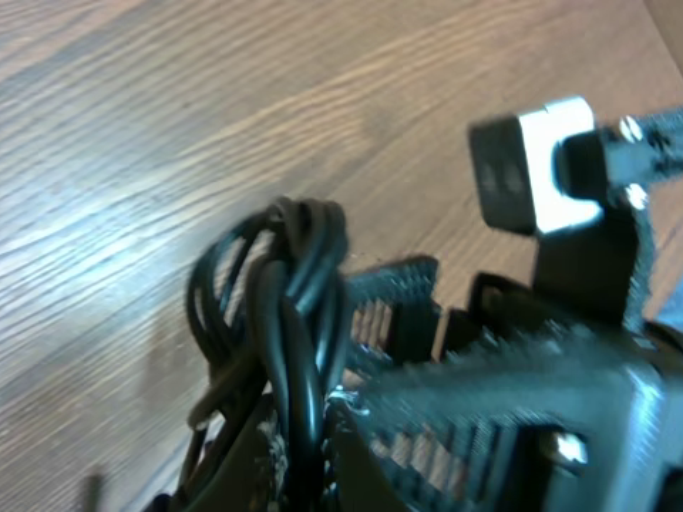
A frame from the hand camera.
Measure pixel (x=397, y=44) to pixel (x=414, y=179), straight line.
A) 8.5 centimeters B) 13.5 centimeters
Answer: B) 13.5 centimeters
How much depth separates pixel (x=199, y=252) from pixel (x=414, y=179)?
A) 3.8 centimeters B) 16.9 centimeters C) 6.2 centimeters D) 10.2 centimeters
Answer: D) 10.2 centimeters
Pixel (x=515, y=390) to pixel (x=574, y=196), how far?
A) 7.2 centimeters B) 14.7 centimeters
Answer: A) 7.2 centimeters
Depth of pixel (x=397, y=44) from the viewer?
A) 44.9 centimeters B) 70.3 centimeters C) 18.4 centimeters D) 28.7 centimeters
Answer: A) 44.9 centimeters
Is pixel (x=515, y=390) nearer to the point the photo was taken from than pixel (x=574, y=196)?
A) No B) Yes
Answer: B) Yes
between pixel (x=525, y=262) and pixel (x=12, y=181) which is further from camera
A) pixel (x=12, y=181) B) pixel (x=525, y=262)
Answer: B) pixel (x=525, y=262)
